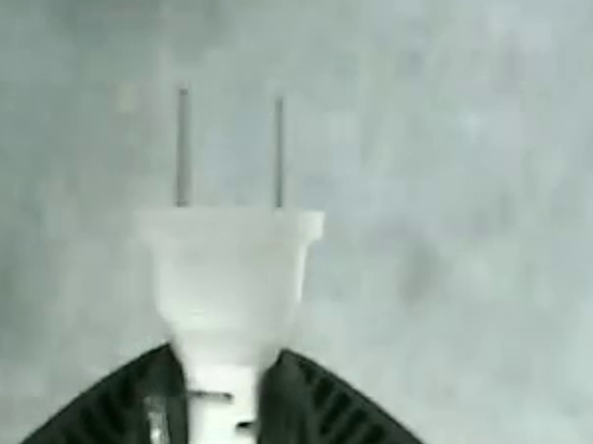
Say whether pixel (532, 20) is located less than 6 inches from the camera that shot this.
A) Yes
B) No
B
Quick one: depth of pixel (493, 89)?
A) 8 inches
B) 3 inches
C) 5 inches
A
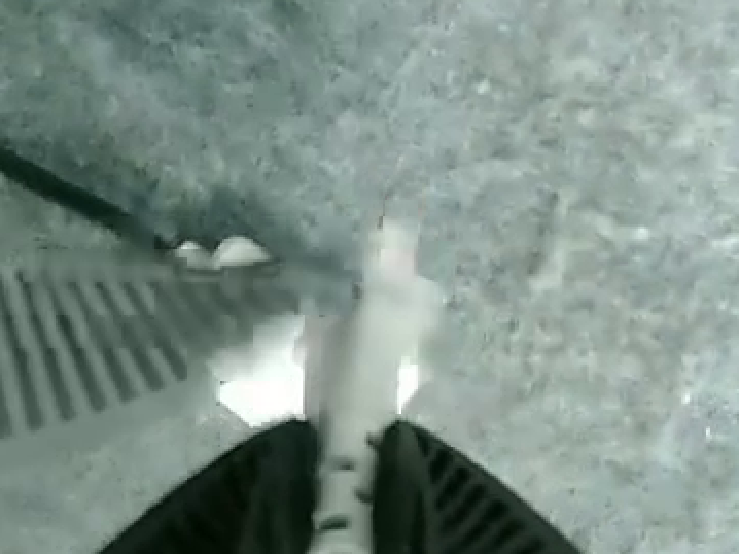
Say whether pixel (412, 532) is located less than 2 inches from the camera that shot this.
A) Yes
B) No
B
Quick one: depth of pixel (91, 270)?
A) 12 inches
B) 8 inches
B
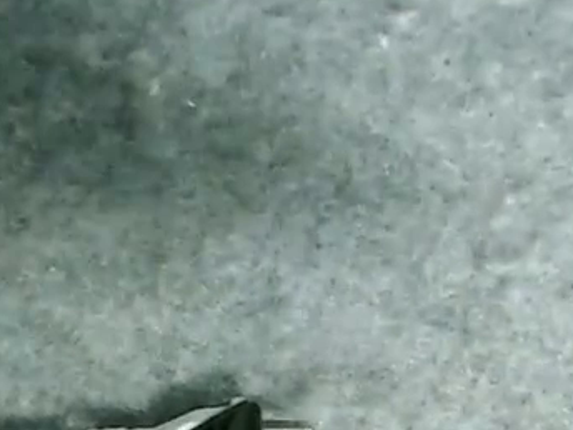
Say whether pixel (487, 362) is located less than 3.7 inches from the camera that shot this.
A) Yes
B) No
B
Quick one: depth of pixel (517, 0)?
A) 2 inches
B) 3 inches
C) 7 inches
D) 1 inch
C
